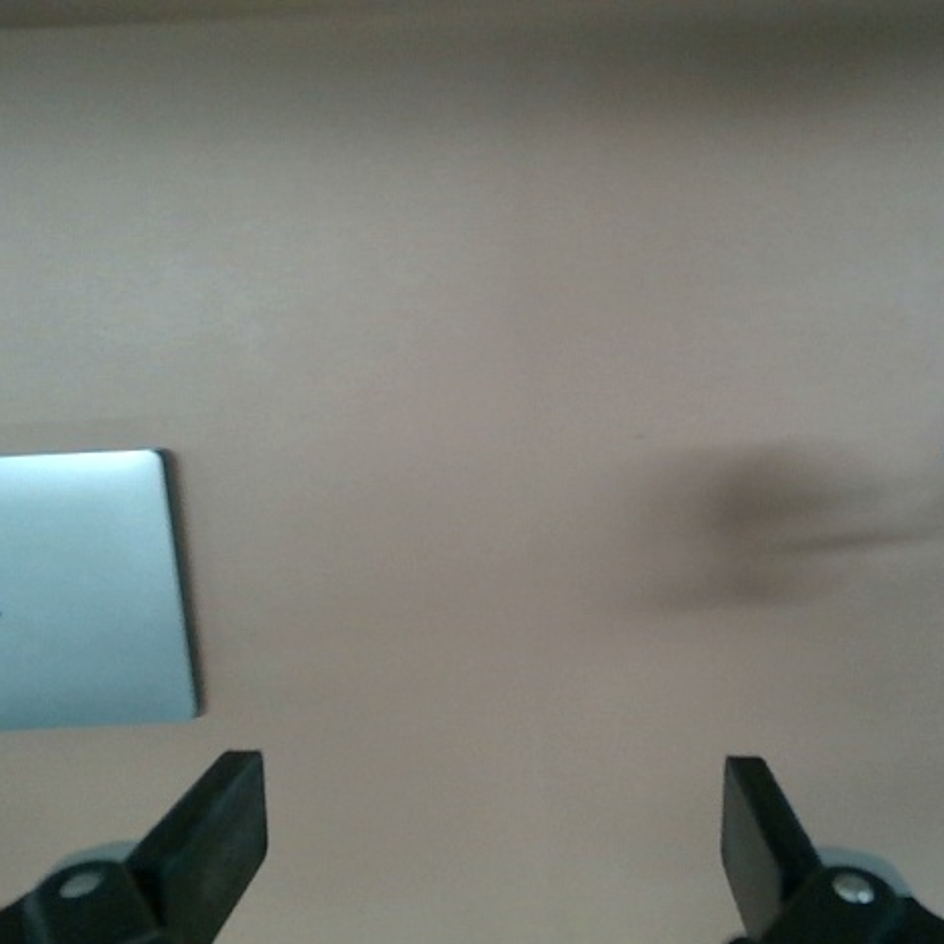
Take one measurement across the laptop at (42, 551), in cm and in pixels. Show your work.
Real size ~ 21.2 cm
Opposite edges: (38, 454), (50, 727)
Size in pixels = sqrt((50 - 38)**2 + (727 - 454)**2) = 273 px
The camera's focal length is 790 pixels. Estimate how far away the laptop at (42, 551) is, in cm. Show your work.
Distance = focal length * real size / size in pixels = 790 * 21.2 / 273 = 61.3 cm
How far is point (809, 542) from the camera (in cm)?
60.5
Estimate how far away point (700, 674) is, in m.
0.62
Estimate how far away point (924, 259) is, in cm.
57.6
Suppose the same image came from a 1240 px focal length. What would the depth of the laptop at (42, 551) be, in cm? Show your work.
Distance = focal length * real size / size in pixels = 1240 * 21.2 / 273 = 96.3 cm
